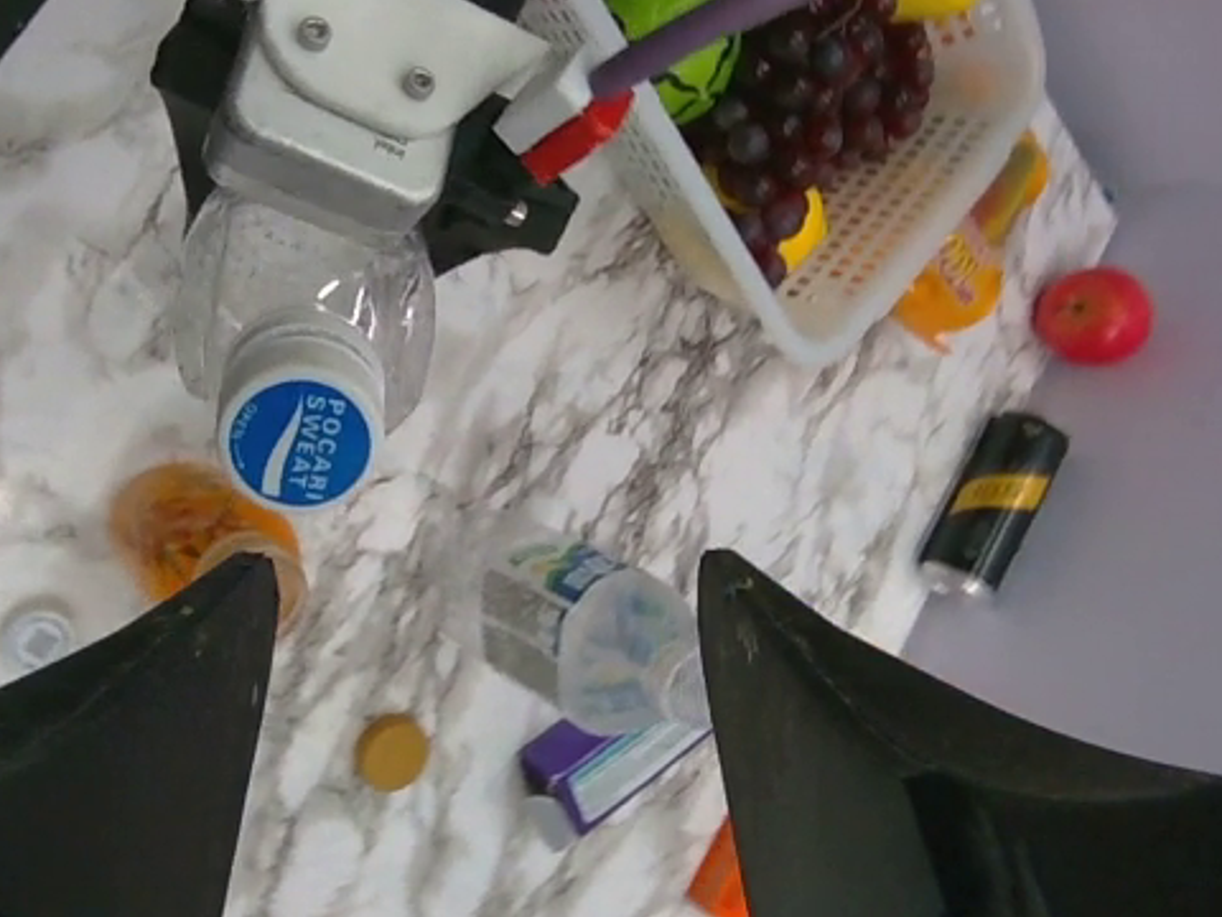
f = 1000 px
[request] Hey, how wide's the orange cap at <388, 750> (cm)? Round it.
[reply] 4 cm
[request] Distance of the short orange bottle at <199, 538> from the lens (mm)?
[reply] 378 mm
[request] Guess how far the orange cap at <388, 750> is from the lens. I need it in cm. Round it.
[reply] 53 cm
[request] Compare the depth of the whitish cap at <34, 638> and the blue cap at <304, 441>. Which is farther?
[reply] the whitish cap
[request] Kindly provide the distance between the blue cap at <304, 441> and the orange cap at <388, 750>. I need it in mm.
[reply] 387 mm
